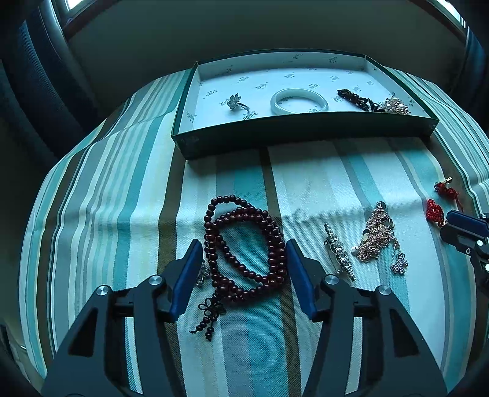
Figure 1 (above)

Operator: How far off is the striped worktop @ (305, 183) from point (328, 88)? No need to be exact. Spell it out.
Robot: Seventeen centimetres.
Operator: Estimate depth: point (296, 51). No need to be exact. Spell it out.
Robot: Twenty-four centimetres.
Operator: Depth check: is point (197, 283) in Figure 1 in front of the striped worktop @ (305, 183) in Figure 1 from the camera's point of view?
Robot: Yes.
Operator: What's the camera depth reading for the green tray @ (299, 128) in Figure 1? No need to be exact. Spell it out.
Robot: Fifteen centimetres.
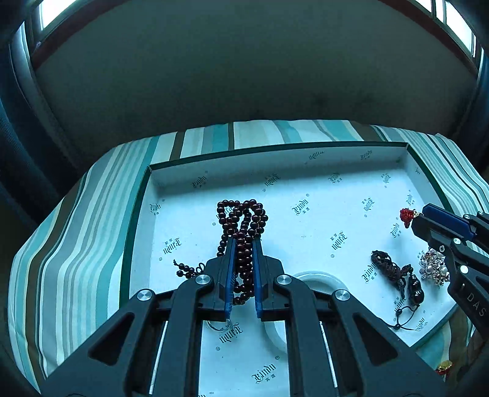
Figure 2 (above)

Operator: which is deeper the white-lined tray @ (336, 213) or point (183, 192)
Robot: Point (183, 192).
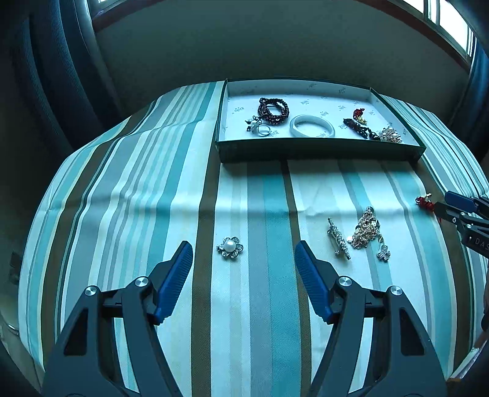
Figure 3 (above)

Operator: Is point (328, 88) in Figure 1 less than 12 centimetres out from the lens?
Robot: No.
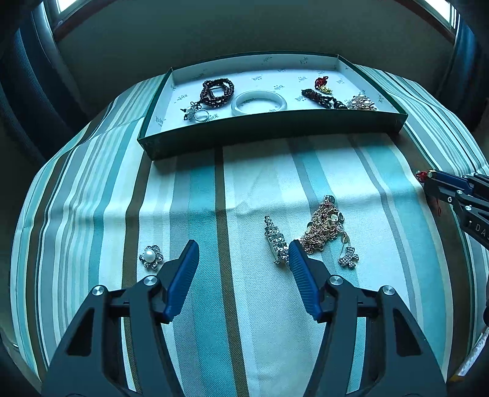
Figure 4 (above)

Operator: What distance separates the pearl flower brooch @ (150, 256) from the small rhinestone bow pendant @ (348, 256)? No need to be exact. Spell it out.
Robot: Fifteen centimetres.
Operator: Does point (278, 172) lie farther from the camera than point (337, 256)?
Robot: Yes.
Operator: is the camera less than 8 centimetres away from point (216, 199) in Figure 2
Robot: No.
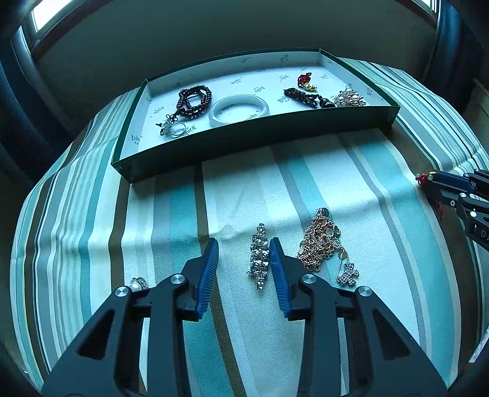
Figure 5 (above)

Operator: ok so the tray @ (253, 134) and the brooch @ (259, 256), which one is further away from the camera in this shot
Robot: The tray.
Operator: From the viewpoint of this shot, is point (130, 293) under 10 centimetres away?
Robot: Yes.
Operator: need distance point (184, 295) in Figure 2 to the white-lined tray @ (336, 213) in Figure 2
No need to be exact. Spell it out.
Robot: Fifteen centimetres.
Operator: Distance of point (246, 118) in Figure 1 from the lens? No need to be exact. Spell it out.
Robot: Nineteen centimetres.
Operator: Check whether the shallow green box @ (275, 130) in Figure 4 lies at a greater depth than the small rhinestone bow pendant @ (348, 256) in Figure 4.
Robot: Yes.
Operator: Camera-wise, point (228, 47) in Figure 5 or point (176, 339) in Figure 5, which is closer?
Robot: Point (176, 339) in Figure 5.
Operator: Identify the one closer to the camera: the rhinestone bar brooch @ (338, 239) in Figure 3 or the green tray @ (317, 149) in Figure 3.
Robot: The rhinestone bar brooch.
